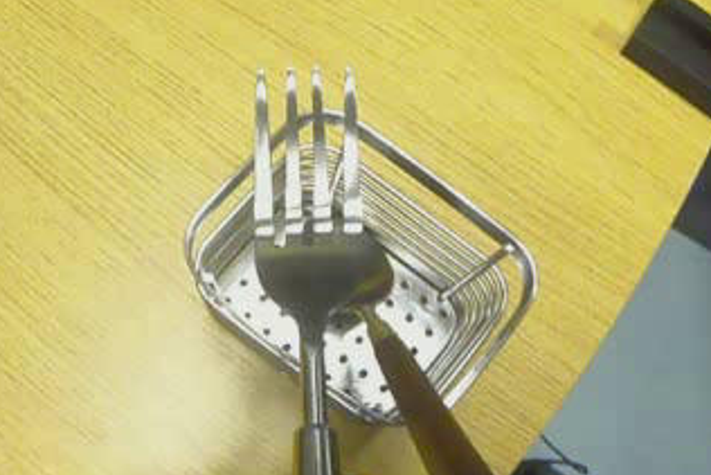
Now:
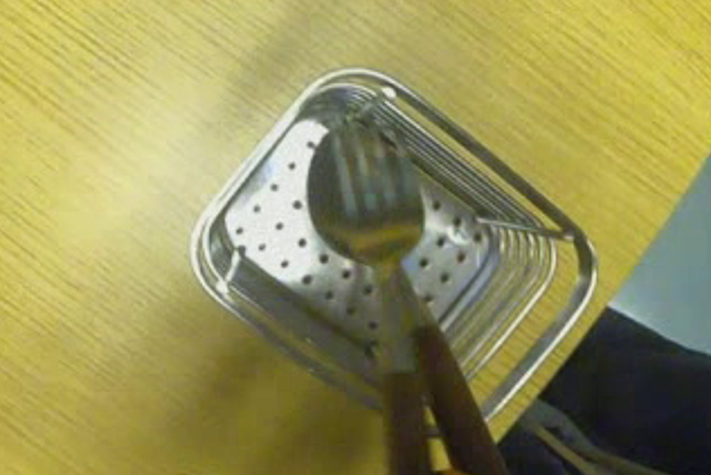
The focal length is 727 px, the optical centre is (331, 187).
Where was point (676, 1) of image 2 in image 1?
[613, 118]
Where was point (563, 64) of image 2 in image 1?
[516, 172]
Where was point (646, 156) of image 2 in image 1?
[596, 250]
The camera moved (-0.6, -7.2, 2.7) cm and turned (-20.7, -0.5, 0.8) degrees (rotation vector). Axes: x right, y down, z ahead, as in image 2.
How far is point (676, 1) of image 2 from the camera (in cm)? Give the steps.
Match in image 1: (613, 118)
Lens distortion: too large to triangulate
Depth ≈ 30.0 cm
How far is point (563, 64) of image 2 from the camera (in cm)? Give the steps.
Match in image 1: (516, 172)
Lens distortion: too large to triangulate
Depth ≈ 29.4 cm
